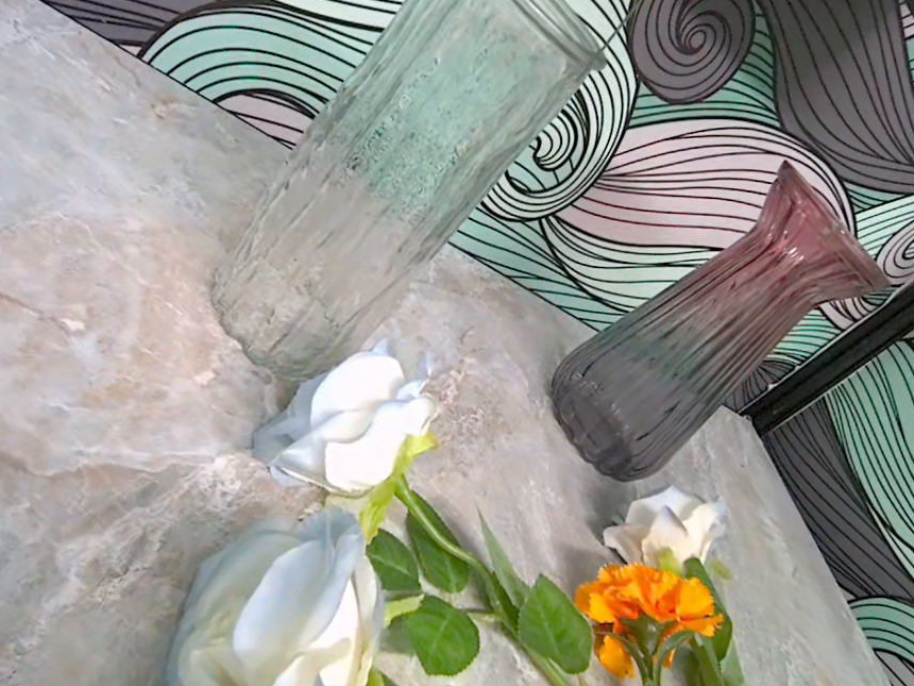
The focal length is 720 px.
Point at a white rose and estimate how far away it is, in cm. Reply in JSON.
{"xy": [272, 654], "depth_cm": 20.5}
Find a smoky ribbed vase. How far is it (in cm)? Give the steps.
Location: (485, 51)
Endpoints: (327, 106), (462, 220)
Apparent size = sqrt((462 - 327)^2 + (220 - 106)^2) = 177 px
True size: about 7.2 cm
Distance = focal length * true size / apparent size = 720 * 7.2 / 177 = 29.3 cm
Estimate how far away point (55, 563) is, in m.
0.230
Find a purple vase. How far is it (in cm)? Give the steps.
Location: (641, 384)
Endpoints: (575, 446), (839, 221)
Apparent size = sqrt((839 - 575)^2 + (446 - 221)^2) = 347 px
True size: about 21.7 cm
Distance = focal length * true size / apparent size = 720 * 21.7 / 347 = 45.0 cm
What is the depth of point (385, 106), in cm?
28.9
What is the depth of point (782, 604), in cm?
60.7
